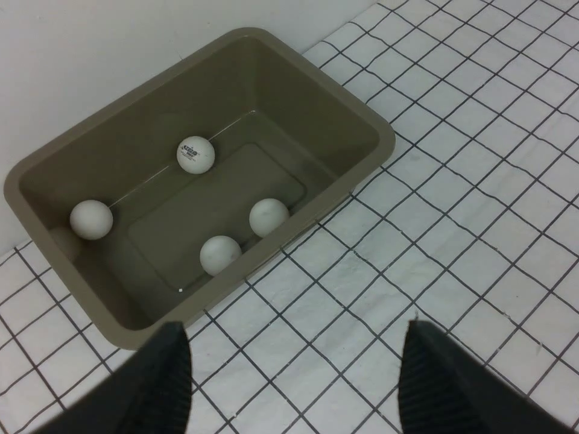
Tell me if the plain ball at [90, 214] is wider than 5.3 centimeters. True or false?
false
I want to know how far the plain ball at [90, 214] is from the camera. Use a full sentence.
The z-distance from the camera to the plain ball at [90, 214] is 53.9 centimeters.
